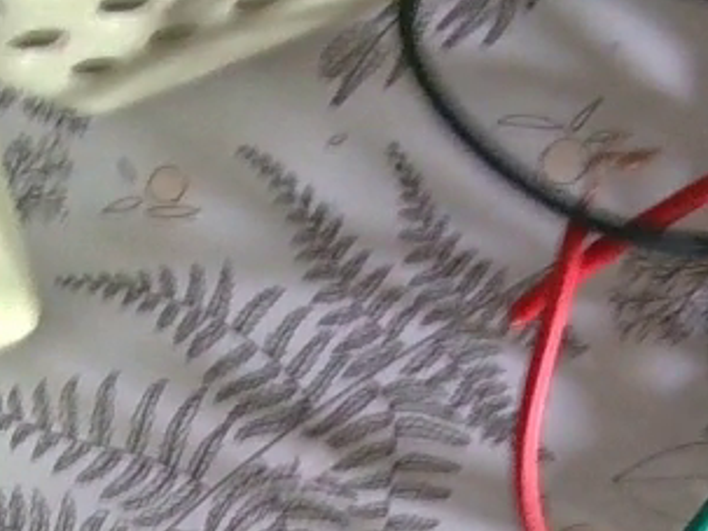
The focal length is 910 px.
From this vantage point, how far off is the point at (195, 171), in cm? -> around 17 centimetres
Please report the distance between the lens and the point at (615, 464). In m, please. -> around 0.15 metres
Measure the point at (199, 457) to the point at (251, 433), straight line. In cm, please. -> around 1 centimetre
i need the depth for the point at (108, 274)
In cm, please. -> around 18 centimetres
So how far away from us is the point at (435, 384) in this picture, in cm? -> around 16 centimetres
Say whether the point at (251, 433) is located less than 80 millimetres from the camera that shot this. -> nope
